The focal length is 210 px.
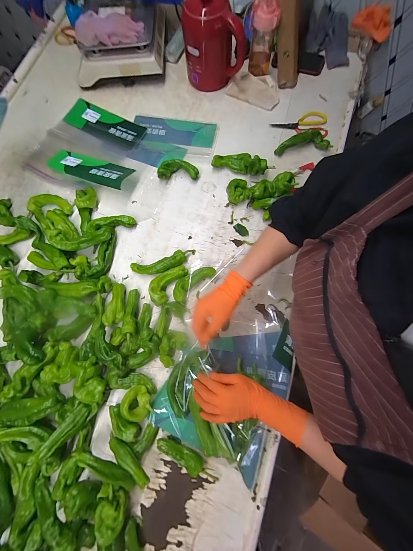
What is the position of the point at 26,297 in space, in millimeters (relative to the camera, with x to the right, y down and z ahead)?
(-462, 56, 540)

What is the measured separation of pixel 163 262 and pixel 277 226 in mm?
304

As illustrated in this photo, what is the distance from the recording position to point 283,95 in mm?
702

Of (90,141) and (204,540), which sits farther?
(90,141)

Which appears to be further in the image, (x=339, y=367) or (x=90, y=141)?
(x=90, y=141)

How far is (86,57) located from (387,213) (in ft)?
3.298

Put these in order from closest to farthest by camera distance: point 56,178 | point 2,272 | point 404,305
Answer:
point 404,305 → point 2,272 → point 56,178

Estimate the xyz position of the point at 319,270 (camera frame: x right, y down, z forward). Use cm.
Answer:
(14.6, -0.6, 27.3)

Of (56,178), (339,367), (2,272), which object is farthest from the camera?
(56,178)

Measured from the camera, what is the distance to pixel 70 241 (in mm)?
559

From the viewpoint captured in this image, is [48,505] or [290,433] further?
[48,505]

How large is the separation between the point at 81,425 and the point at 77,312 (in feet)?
0.831

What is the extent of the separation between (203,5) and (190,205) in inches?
19.81

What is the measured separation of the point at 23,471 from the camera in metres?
0.456

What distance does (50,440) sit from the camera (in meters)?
0.436

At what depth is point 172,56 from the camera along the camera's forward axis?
761 mm

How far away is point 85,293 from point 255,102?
2.621ft

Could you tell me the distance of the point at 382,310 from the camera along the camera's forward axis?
196 mm

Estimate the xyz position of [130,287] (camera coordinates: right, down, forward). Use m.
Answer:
(-0.210, 0.033, 0.580)

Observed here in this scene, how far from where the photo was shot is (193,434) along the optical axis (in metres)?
0.488

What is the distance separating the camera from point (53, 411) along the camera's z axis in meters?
0.455

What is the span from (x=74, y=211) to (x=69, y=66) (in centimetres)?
66.3

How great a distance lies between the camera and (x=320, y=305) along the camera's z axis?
0.853ft
